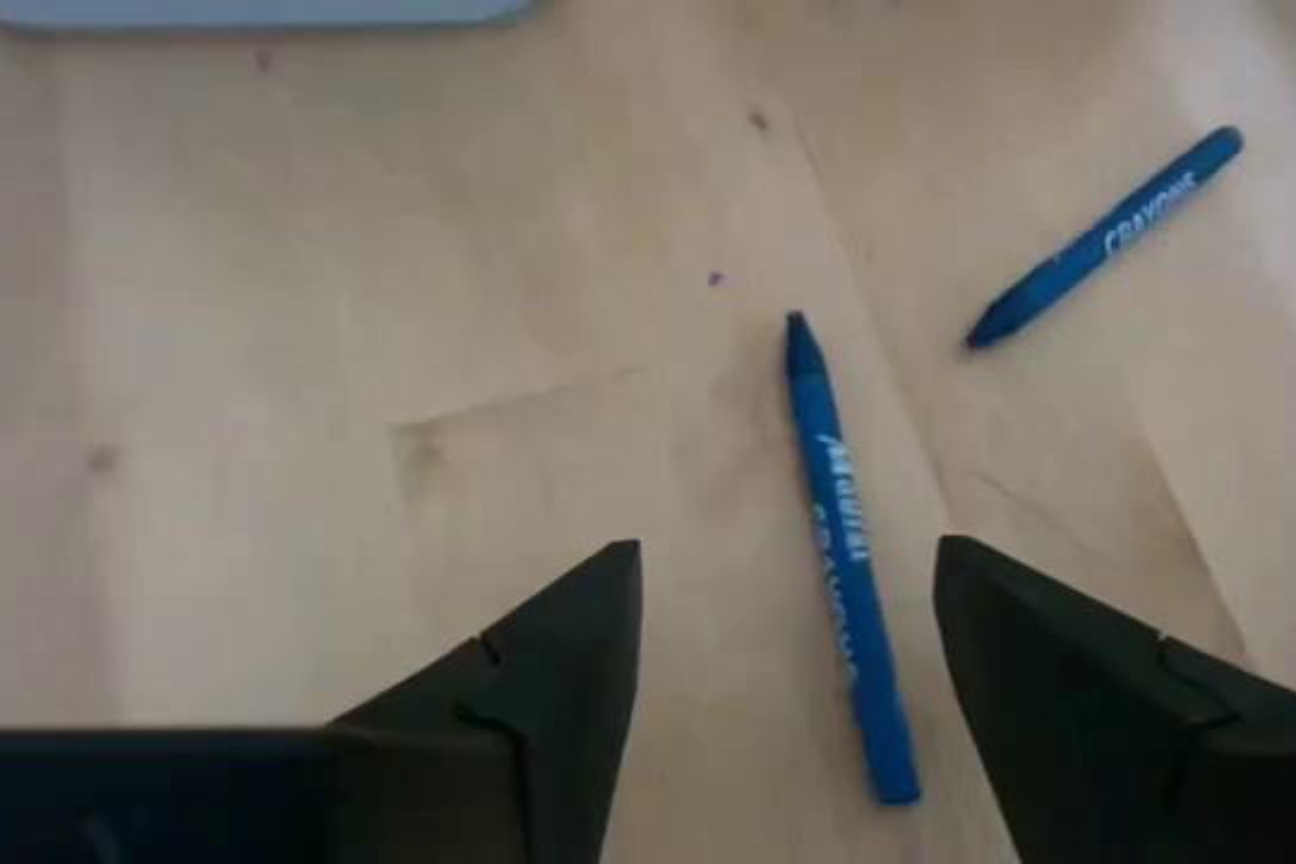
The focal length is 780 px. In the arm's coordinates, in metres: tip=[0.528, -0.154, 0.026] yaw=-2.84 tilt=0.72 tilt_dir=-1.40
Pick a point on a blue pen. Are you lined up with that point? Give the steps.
Blue pen: pixel (1170, 188)
Spot straight below the gripper: (751, 602)
Error right in the picture ≈ 0.098 m
Error up in the picture ≈ 0.094 m
Picture right, in the arm's axes = (cos(yaw), sin(yaw)) = (cos(-2.84), sin(-2.84)) = (-0.955, -0.297)
Picture up, in the arm's axes = (-sin(yaw), cos(yaw)) = (0.297, -0.955)
Move = error right * picture right + error up * picture up = 0.098 * (-0.955, -0.297) + 0.094 * (0.297, -0.955) = (-0.066, -0.119) m
New position = tip + move = (0.528, -0.154) + (-0.066, -0.119) = (0.462, -0.273) m
Distance to move = sqrt((-0.066)^2 + (-0.119)^2) = 0.136 m
Lined up (within 0.02 m)? 0.136 >= 0.02, so no
